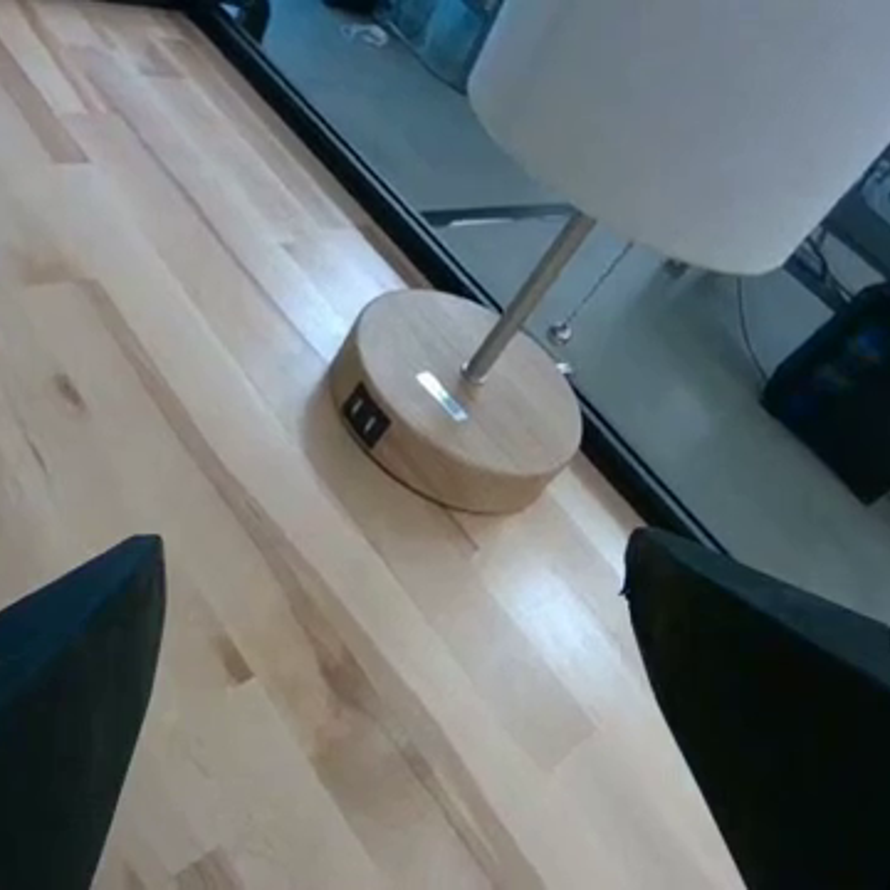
The lateral correction needed for the white cylinder near (703, 112) is to the right.
The axial distance from the jaws to the white cylinder near (703, 112) is 19.1 cm.
